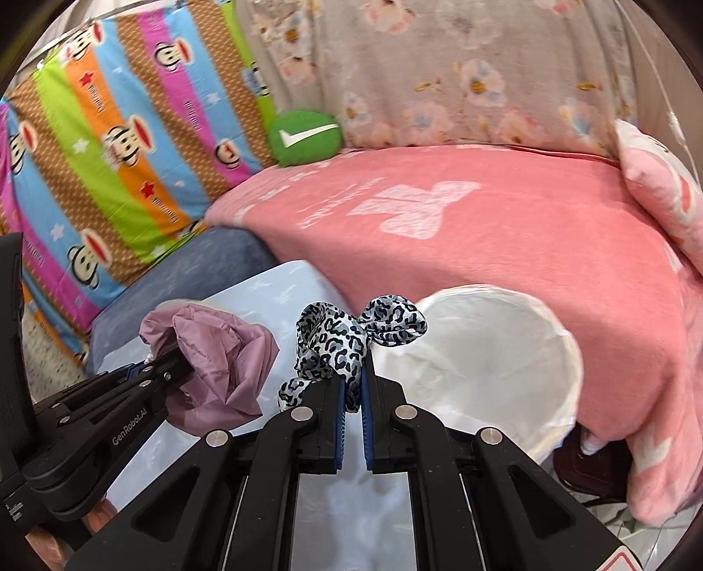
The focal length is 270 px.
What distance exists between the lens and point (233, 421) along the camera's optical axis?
0.138 meters

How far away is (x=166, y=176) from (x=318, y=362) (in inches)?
43.47

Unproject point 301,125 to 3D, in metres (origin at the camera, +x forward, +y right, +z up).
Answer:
(1.085, -0.243, 0.797)

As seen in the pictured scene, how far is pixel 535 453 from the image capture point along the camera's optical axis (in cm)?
17.0

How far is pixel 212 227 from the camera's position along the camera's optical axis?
1.013 m

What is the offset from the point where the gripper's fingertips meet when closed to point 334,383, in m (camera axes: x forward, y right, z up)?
(-0.034, -0.008, 0.004)

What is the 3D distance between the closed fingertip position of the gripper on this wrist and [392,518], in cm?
17.0

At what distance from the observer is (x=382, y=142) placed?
1058 mm

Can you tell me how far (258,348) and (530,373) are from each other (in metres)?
0.364

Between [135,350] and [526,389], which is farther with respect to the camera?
[135,350]

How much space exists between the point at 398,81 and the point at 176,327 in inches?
41.45

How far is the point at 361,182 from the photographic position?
723 millimetres

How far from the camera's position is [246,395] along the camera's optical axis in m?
0.138

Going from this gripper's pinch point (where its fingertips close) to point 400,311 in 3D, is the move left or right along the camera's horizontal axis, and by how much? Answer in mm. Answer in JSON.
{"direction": "right", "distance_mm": 21}

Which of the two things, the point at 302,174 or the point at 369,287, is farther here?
the point at 302,174

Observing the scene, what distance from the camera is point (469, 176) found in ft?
1.907

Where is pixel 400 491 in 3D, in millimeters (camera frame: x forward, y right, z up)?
(197, 42, -177)

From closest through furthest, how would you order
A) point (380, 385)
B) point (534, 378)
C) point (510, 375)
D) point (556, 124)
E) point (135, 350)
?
point (380, 385), point (534, 378), point (510, 375), point (135, 350), point (556, 124)

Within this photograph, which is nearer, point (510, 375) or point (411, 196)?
point (510, 375)

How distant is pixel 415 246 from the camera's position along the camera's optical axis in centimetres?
41.7

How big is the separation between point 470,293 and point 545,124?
2.321 feet

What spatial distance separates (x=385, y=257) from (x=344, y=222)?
13.9cm

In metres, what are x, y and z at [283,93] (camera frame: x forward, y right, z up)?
(1.025, -0.339, 0.983)

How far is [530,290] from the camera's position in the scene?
296mm

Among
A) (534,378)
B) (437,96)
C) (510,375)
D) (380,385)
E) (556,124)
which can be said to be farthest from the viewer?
(437,96)

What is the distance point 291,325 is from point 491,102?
0.880 m

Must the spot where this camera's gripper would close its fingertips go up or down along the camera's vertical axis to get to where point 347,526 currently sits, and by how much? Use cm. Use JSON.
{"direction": "down", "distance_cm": 17.2}
